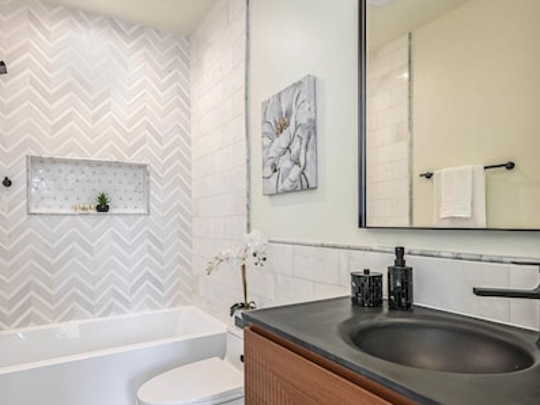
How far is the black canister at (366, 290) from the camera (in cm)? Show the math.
Opposite edges: (366, 269), (366, 307)
Real span ~ 13.3 cm
Apparent span = 307 - 269 = 38 px
Focal length ~ 360 px
Depth = focal length * real span / apparent span = 360 * 13.3 / 38 = 126.0 cm
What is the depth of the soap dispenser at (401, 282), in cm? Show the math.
Opposite edges: (400, 246), (399, 310)
Real span ~ 20.9 cm
Apparent span = sqrt((400 - 399)**2 + (310 - 246)**2) = 64 px
Depth = focal length * real span / apparent span = 360 * 20.9 / 64 = 117.6 cm
